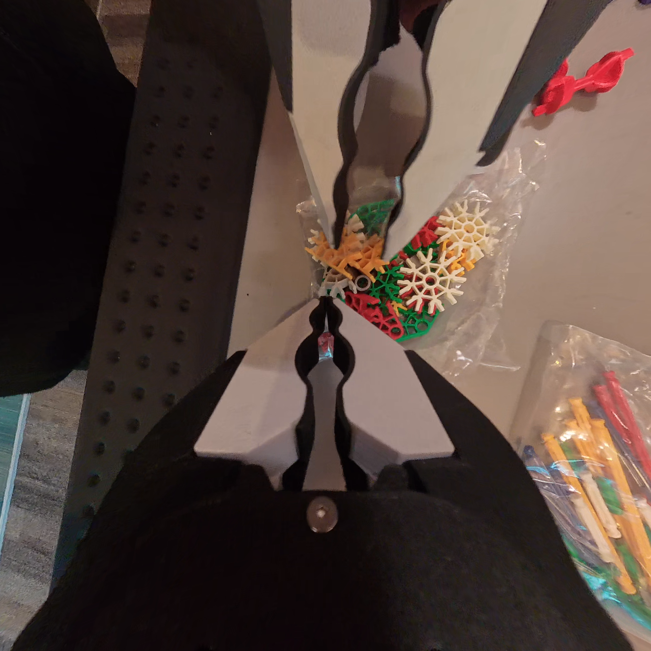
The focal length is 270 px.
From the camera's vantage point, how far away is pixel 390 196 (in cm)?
18.8

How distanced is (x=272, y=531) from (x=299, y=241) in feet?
0.585

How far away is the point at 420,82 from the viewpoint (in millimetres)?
189

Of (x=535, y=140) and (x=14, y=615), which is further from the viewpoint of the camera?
(x=14, y=615)

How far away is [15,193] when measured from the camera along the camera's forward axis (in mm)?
141

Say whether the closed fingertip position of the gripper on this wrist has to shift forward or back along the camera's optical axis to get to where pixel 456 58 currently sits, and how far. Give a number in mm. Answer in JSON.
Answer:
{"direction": "back", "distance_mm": 74}

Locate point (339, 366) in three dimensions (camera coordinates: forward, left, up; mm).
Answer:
(112, -6, -17)

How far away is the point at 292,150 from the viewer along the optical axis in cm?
20.2

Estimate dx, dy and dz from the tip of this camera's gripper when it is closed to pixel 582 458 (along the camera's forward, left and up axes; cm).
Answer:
(0.2, -14.4, -9.0)

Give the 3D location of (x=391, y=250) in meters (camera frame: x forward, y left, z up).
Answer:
(0.136, -0.033, 0.037)

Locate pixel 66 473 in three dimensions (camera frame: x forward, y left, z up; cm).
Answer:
(134.9, 127.7, -73.2)

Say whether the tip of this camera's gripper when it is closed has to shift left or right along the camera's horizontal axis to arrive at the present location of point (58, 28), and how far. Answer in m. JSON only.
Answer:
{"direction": "left", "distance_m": 0.156}

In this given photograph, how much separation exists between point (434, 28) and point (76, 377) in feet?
6.125

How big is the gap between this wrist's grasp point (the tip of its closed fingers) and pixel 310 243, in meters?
0.062

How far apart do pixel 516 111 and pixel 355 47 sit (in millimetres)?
53

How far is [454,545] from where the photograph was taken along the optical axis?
46mm

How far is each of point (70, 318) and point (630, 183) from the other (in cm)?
36.8

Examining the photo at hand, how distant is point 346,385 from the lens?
8.2cm

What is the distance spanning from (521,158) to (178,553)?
24.6cm

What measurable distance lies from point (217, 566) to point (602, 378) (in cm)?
21.0

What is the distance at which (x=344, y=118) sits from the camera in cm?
10.1

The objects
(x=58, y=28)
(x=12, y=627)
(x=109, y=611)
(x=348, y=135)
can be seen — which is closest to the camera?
(x=109, y=611)

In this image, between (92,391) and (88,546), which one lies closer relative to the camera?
(88,546)

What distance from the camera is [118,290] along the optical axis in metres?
0.195

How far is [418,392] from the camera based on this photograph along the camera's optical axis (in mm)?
79

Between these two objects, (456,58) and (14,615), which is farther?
(14,615)

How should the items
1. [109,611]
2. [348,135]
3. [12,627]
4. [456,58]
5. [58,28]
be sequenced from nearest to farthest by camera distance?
[109,611] < [456,58] < [348,135] < [58,28] < [12,627]
